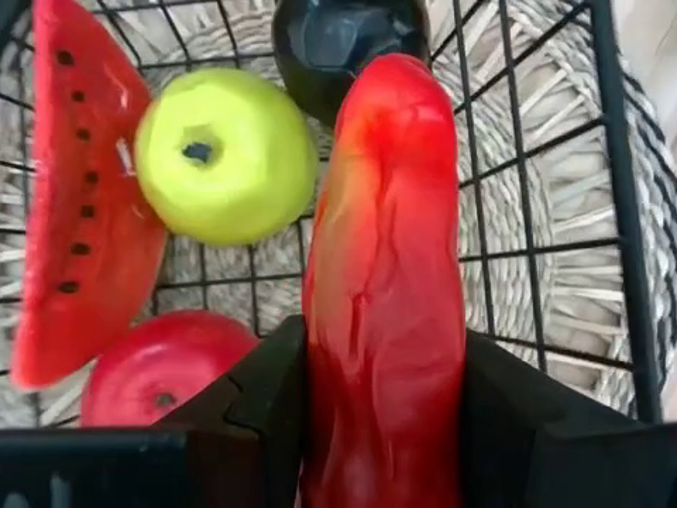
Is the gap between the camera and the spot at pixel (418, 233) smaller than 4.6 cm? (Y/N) N
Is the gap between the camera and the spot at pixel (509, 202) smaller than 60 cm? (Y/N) Y
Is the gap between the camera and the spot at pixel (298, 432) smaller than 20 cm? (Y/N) Y
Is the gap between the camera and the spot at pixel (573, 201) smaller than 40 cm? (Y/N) Y
